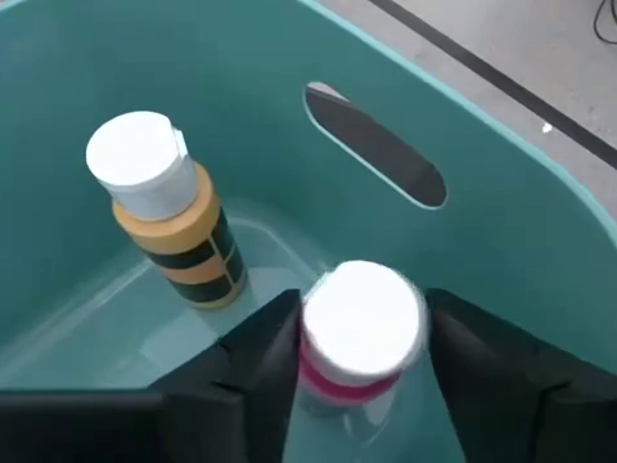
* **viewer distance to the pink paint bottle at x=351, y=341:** 0.092 metres
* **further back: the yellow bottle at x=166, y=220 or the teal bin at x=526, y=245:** The yellow bottle
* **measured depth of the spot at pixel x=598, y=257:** 0.083 metres
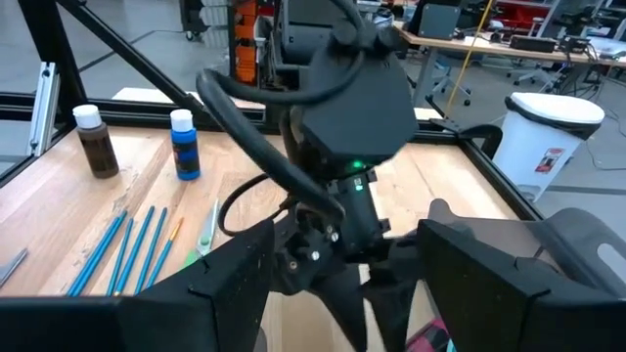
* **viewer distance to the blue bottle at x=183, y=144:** 0.425 metres
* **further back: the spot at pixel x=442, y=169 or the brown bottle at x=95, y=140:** The spot at pixel x=442, y=169
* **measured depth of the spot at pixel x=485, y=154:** 0.583 metres
